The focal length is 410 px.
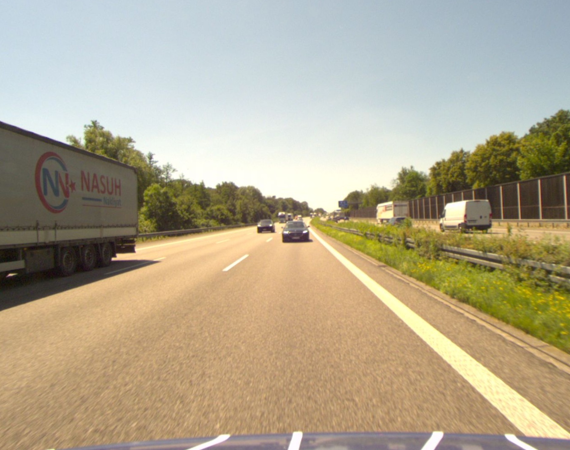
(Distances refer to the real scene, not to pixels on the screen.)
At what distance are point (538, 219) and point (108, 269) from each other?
122 ft

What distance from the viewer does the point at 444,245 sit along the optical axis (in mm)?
11336

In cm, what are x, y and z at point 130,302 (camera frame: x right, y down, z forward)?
(-328, 166, 891)

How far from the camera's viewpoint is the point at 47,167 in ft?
39.3

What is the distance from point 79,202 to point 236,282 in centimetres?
629

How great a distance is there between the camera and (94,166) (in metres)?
14.7

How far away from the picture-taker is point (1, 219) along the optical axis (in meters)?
10.1

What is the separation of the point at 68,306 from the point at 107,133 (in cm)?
5862

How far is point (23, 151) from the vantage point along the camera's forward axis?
10.9 m

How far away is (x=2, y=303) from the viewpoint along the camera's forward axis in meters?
9.47

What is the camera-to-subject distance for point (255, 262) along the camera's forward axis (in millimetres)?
16167

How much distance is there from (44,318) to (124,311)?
1.38m

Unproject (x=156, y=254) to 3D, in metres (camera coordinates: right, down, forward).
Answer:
(-6.72, 1.57, 21.98)

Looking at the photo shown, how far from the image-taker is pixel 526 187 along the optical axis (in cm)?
4330

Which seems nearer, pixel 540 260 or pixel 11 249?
pixel 540 260

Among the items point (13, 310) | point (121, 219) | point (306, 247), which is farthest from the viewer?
point (306, 247)

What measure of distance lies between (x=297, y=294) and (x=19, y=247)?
719cm

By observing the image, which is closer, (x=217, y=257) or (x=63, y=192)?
(x=63, y=192)

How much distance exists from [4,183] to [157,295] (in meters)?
4.66

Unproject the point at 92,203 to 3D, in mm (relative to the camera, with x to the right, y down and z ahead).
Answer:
(-6581, -735, 14432)

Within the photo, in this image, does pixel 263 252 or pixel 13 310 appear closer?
pixel 13 310

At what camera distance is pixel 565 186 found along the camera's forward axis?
36.8 meters

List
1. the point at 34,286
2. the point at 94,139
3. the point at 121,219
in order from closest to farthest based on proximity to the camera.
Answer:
the point at 34,286, the point at 121,219, the point at 94,139
